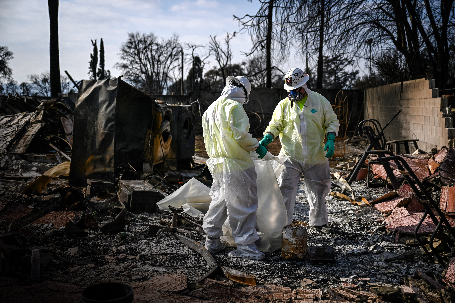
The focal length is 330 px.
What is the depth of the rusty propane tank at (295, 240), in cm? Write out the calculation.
Opposite edges: (293, 224), (293, 260)
Actual size ≈ 34.9 cm
Size in the image = 260 − 224 = 36 px
Depth = focal length × actual size / size in the image = 330 × 34.9 / 36 = 319.9 cm
